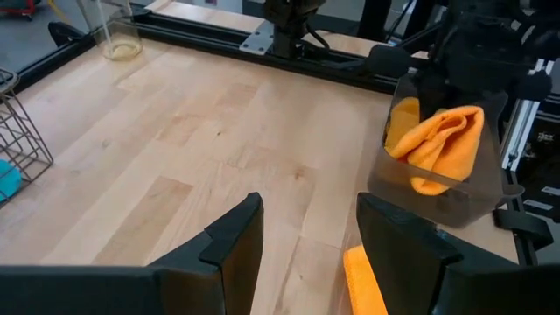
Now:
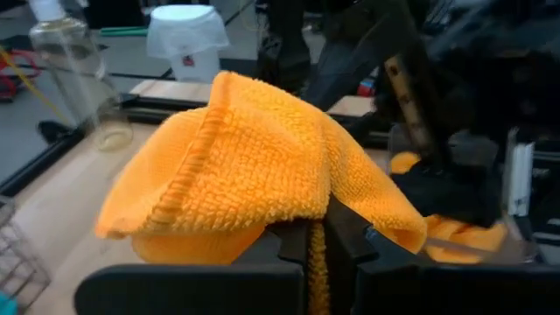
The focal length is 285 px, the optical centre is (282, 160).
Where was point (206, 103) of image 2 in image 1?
[218, 27]
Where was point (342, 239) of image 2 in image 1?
on the gripper
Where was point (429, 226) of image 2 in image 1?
[412, 154]
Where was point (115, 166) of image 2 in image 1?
[122, 75]
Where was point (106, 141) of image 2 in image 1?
[115, 51]
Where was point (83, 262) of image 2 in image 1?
[83, 152]
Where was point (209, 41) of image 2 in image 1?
out of view
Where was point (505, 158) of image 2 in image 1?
[511, 114]
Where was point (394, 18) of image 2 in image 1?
out of view
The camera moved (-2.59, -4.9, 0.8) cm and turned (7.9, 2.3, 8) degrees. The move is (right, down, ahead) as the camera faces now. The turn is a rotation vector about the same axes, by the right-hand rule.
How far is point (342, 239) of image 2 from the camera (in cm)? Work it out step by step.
In image 1: it moves with the camera, so can't triangulate
Depth by eye ≈ 6.9 cm
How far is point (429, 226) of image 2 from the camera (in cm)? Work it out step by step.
In image 1: (412, 154)
Lens distortion: small
Without the rotation = (412, 154) rotated by (-7.9, -2.3, -8) degrees = (399, 176)
Parallax in y = 176 − 226 = -50 px
Pixels from centre = 176 − 160 = 16 px
Depth = (focal length × move down − pixels from centre × move ahead) / parallax = (285 × (-4.9) − 16 × 0.8) / (-50) = (-1396.5 − 12.8) / (-50) = -1409.3 / (-50) = 28.2 cm
